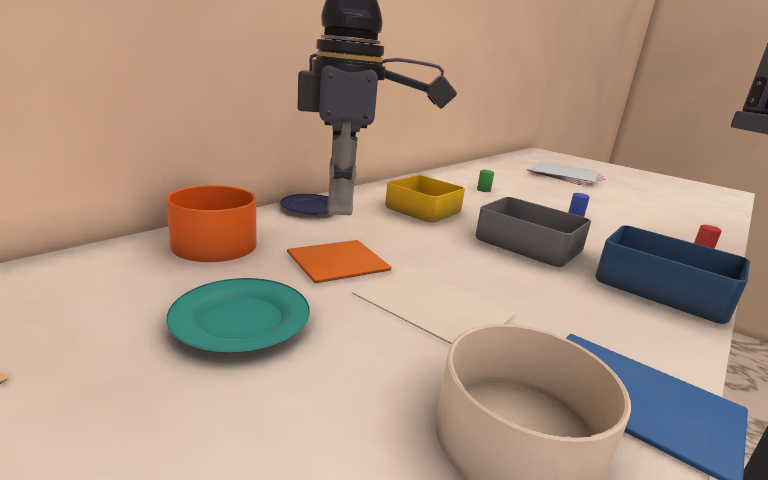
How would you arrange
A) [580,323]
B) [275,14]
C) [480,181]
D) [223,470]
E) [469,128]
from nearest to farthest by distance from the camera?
[223,470] → [580,323] → [275,14] → [480,181] → [469,128]

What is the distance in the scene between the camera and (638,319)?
0.45 m

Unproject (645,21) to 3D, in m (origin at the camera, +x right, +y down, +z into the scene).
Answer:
(1.108, -0.926, 1.939)

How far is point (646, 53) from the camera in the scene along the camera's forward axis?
2019 mm

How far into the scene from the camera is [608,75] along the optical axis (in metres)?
1.76

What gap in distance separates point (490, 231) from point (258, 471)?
1.374 feet

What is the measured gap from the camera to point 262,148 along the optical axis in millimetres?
617

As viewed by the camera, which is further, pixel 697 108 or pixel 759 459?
pixel 697 108

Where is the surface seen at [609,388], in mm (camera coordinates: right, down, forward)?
(137, 90, 278)

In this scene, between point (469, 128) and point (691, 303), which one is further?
point (469, 128)

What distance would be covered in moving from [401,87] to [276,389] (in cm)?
62.9

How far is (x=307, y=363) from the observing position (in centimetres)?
33.6

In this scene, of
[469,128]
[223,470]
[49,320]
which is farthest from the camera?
[469,128]

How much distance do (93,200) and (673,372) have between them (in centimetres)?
56.5

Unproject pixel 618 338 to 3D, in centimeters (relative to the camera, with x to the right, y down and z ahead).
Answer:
(21.1, 8.9, 41.2)

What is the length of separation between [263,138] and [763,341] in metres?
2.36

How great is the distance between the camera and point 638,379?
0.35 m

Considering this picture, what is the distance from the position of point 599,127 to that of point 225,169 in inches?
68.92

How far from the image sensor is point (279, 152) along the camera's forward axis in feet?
2.10

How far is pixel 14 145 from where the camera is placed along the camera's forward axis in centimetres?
40.8

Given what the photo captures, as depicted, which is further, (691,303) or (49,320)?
(691,303)

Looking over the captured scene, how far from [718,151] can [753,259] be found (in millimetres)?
485

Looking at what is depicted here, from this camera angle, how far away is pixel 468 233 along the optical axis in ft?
2.05
